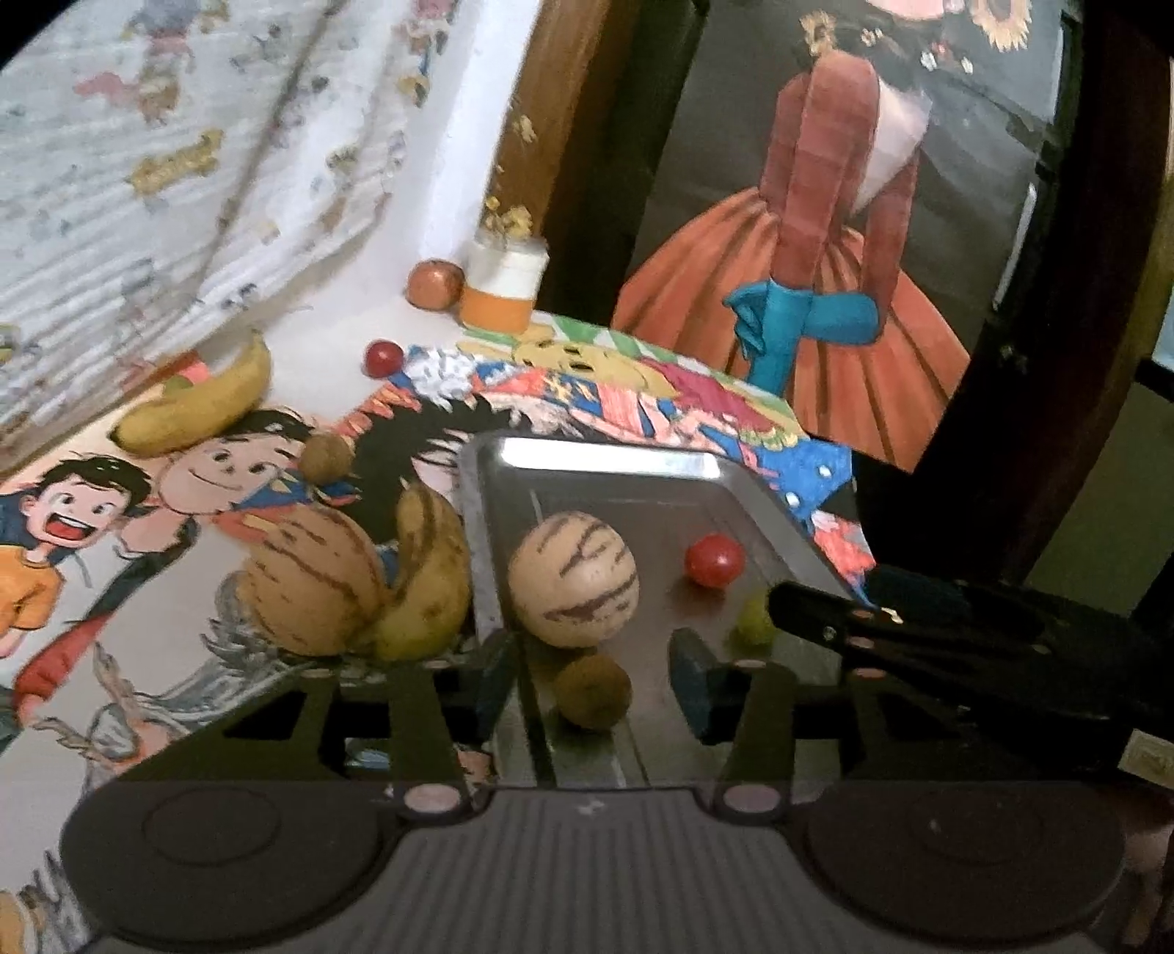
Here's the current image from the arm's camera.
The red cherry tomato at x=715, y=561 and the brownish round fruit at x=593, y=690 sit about 0.112 m from each other.
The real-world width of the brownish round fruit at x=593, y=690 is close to 0.027 m.
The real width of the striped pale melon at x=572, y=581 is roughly 0.051 m.
